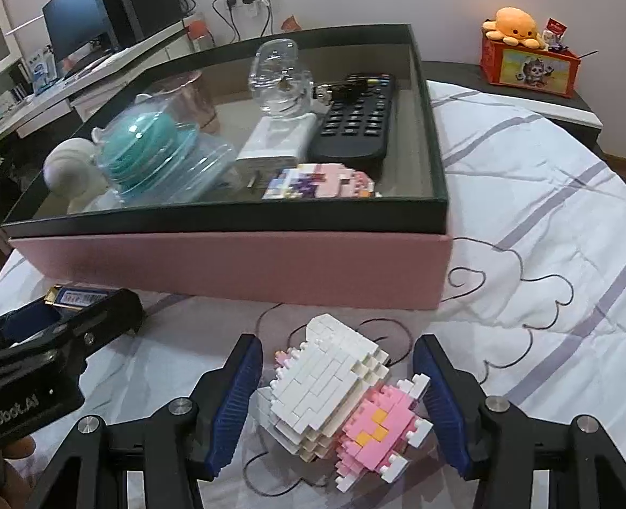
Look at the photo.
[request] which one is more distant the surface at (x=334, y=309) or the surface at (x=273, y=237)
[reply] the surface at (x=334, y=309)
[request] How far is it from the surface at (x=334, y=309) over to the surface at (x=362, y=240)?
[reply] 1.8 inches
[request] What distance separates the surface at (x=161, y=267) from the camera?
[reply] 5.6 inches
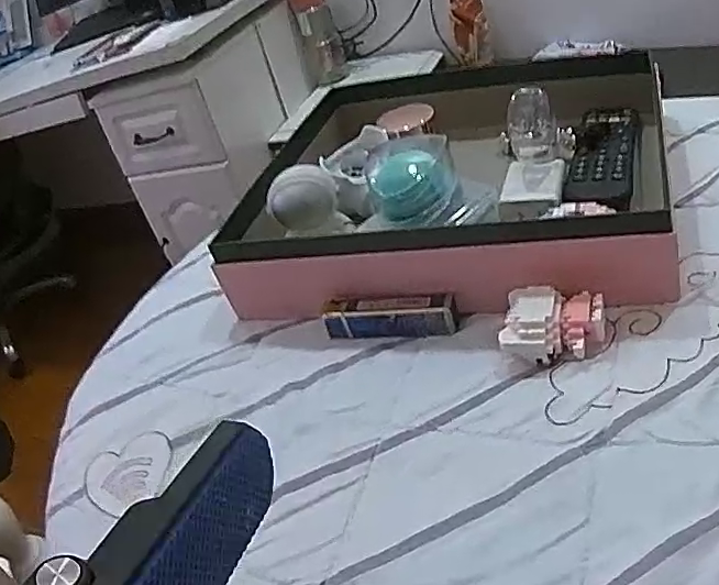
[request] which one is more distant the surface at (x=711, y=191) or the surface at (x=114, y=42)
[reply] the surface at (x=114, y=42)
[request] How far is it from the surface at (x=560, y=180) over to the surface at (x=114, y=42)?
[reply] 51.4 inches
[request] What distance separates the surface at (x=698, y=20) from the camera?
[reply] 50.6 inches
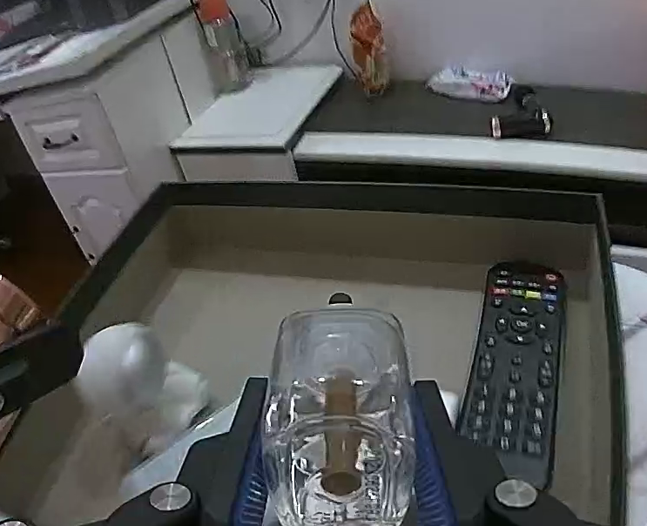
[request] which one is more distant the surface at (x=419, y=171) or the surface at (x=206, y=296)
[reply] the surface at (x=419, y=171)
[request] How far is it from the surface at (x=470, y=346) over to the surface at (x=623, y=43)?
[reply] 43.9 inches
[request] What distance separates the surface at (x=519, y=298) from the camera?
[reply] 10.8 inches
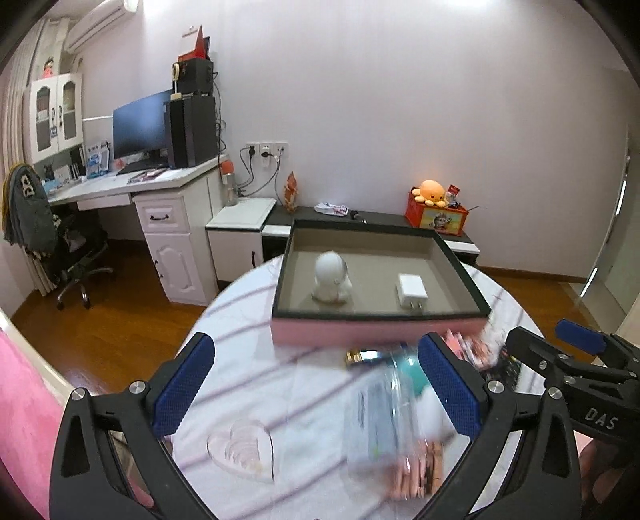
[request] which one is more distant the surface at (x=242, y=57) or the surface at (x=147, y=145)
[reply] the surface at (x=147, y=145)
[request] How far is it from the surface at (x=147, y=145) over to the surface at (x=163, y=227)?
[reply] 25.7 inches
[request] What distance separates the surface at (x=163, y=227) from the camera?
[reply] 39.5 inches
